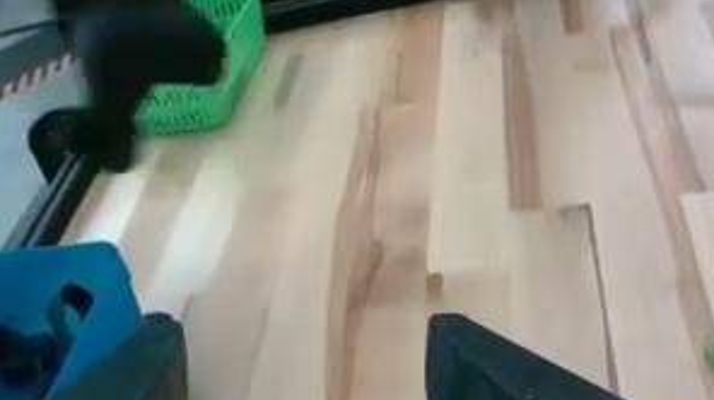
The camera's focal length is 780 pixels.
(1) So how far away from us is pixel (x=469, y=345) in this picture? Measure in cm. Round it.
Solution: It's 10 centimeters away.
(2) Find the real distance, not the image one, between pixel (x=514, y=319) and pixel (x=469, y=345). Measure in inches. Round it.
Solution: Somewhere around 12 inches.
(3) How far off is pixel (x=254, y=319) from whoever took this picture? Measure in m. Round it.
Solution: About 0.44 meters from the camera.
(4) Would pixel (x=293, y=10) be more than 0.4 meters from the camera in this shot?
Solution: yes
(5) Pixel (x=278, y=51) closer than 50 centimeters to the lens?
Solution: no
